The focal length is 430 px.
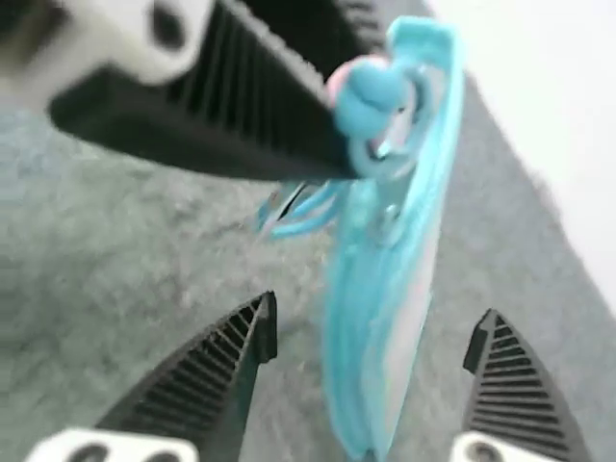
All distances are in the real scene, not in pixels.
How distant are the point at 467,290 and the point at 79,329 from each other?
0.273 m

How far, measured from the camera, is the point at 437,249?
35.3 cm

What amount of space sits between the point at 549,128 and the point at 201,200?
1.087ft

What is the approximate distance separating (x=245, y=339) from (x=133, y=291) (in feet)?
0.508

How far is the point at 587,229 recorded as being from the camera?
1.361 feet

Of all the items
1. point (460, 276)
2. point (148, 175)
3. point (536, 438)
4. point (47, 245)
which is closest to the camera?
point (536, 438)

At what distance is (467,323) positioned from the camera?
13.18 inches

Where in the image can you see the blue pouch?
(404, 240)

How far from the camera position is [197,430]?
81mm

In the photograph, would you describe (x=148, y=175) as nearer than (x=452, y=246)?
Yes

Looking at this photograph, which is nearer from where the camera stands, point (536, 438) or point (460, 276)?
point (536, 438)

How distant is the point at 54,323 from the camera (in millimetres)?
219

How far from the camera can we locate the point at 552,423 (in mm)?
81

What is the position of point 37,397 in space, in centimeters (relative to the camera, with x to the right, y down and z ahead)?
(-13.2, 7.8, 20.4)

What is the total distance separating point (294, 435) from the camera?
24.6 cm

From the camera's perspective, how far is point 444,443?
286 millimetres

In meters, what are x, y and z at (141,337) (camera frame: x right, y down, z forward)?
(-0.094, 0.057, 0.234)

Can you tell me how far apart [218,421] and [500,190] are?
398 millimetres
